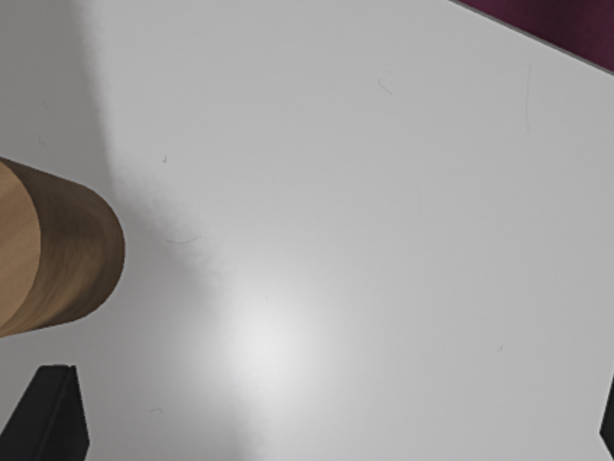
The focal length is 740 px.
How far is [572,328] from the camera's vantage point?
23.8 centimetres

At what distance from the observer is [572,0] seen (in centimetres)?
116.8

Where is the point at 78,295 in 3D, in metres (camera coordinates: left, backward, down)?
(0.064, -0.206, 0.018)

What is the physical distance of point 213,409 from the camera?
0.24m

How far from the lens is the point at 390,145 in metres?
0.24

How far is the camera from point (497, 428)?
23.7 cm

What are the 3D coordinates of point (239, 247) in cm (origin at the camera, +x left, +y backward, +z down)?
(2.2, -24.1, 0.5)

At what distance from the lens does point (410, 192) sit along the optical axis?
0.791ft

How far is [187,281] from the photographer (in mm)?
241

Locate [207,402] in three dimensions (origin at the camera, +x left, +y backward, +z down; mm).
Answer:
(32, -239, 55)

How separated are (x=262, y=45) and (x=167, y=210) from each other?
6.3 cm

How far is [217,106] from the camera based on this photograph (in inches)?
9.59

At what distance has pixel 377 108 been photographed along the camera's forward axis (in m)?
0.24
